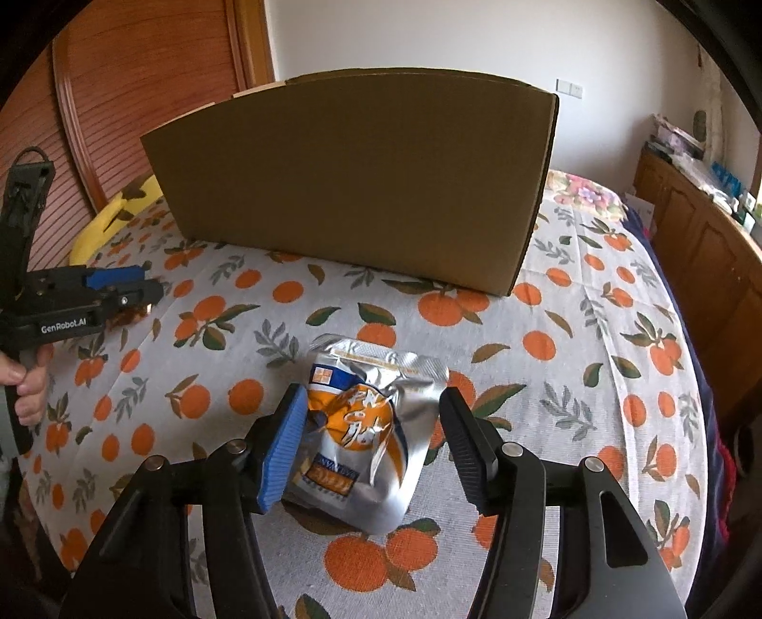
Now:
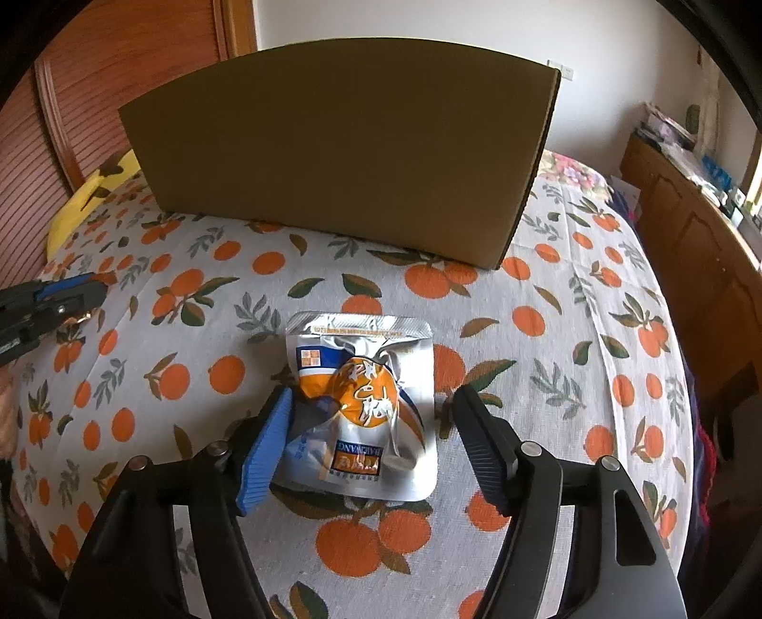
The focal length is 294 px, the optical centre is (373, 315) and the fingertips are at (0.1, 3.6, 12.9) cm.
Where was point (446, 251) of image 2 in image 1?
[458, 279]
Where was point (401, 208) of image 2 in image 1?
[413, 239]
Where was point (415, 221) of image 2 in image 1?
[427, 251]
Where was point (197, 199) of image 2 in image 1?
[218, 228]
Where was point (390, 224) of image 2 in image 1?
[403, 254]
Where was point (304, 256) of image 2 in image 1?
[321, 285]
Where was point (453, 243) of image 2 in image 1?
[465, 271]
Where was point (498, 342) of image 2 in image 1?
[509, 366]
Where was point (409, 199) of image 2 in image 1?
[421, 230]
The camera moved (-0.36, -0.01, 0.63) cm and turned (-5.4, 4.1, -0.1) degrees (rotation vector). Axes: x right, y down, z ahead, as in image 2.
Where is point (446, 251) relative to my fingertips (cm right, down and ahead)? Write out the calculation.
In image 1: (458, 279)
Lens distortion: small
With the camera's turn undone = (458, 279) rotated by (5.4, -4.1, 0.1) degrees = (437, 251)
Disparity in x = 437 − 446 = -9 px, too small to triangulate
Depth ≈ 16.7 cm
Right of the camera ≈ 4.3 cm
Down from the camera ≈ -3.8 cm
Offset = (right, down, depth) − fingertips = (4.3, -3.8, 16.7) − (0.1, 3.6, 12.9) = (4.2, -7.4, 3.8) cm
Would the fingertips close on that exact spot? no
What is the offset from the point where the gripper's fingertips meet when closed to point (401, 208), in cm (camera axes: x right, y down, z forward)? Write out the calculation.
In image 1: (413, 239)
Lens distortion: small
With the camera's turn undone = (413, 239) rotated by (5.4, -4.1, 0.1) degrees = (393, 209)
Disparity in x = 393 − 401 = -8 px, too small to triangulate
Depth ≈ 15.3 cm
Right of the camera ≈ 1.5 cm
Down from the camera ≈ -5.9 cm
Offset = (right, down, depth) − fingertips = (1.5, -5.9, 15.3) − (0.1, 3.6, 12.9) = (1.4, -9.5, 2.4) cm
Would the fingertips close on that exact spot? no
